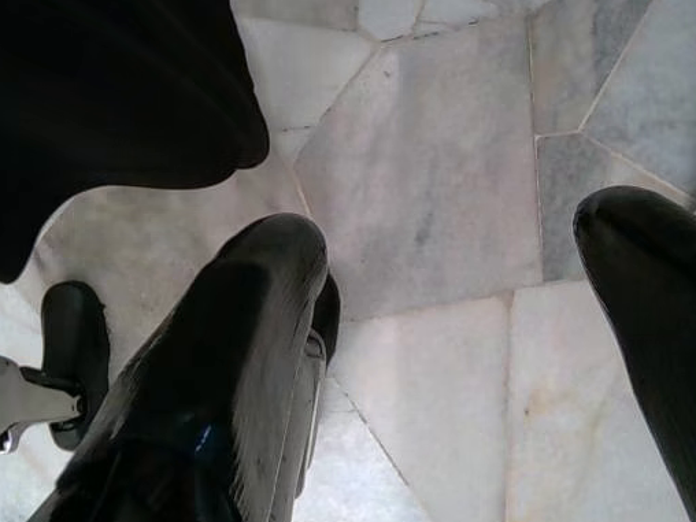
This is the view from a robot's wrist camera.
- d(the surface at (352, 150), the surface at (440, 334)) (millimeters): 238
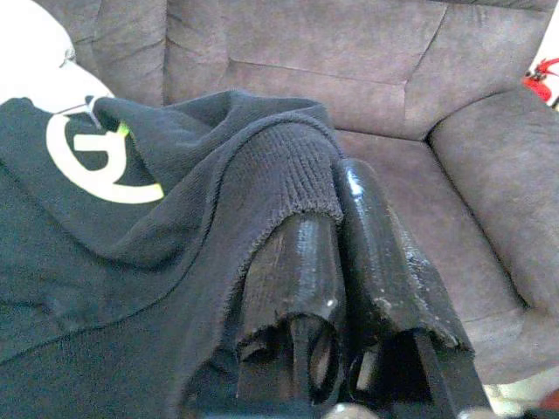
- d(the surface at (238, 260), the surface at (134, 250)) (millimeters): 77
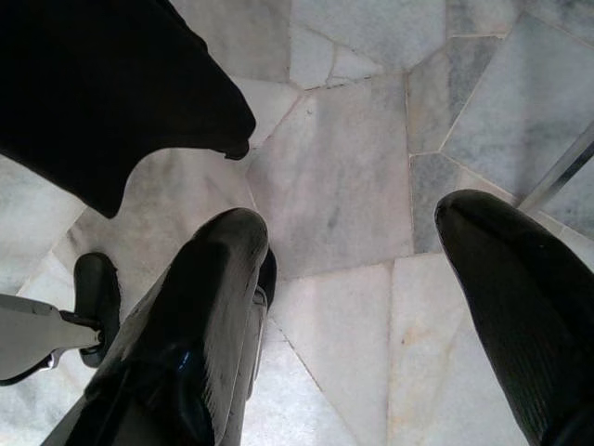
- d(the surface at (398, 129), the surface at (367, 175)) (millimeters): 96
